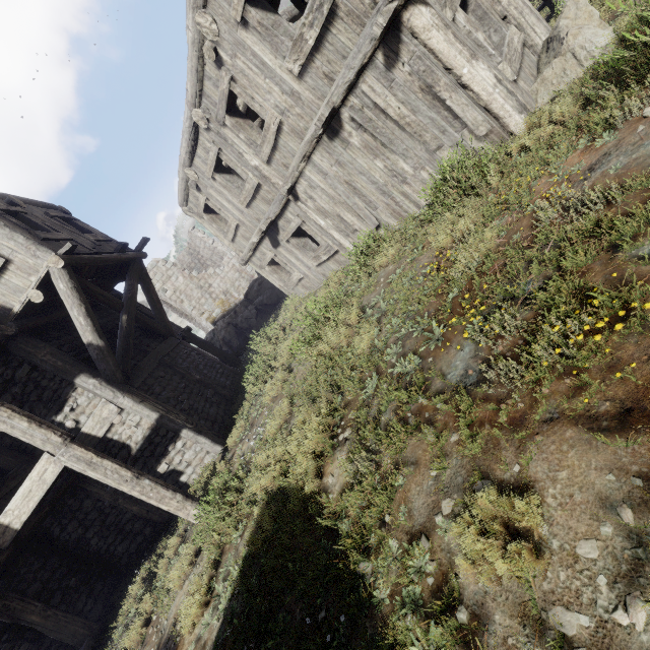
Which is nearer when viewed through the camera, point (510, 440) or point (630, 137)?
point (510, 440)

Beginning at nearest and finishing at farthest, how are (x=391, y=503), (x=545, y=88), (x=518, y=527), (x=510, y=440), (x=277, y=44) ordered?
(x=518, y=527)
(x=510, y=440)
(x=391, y=503)
(x=545, y=88)
(x=277, y=44)

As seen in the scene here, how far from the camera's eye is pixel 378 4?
452cm

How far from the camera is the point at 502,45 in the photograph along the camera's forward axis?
536 centimetres

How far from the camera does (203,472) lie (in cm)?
886

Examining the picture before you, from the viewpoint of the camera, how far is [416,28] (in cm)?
454

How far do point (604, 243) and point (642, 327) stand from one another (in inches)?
36.1

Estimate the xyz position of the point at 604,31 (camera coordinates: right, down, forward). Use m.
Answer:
(3.76, -3.94, 4.37)

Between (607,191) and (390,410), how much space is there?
2.81 meters

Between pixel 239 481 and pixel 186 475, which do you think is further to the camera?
pixel 186 475

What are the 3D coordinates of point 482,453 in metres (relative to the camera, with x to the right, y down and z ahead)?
(1.18, 0.96, 2.42)

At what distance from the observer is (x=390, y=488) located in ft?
9.47

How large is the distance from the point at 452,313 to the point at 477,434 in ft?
5.27

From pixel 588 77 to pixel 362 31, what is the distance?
126 inches

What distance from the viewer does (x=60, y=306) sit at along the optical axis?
9.34m

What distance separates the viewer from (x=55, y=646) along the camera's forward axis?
9125mm

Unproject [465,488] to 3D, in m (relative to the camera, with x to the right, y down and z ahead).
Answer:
(1.03, 1.19, 2.37)

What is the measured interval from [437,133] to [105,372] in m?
9.09

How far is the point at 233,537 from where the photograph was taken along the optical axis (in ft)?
16.3

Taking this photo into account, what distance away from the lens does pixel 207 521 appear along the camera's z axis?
592 centimetres

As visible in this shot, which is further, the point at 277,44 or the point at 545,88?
the point at 277,44

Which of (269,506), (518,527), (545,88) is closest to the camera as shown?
(518,527)

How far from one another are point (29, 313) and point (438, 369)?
9723mm
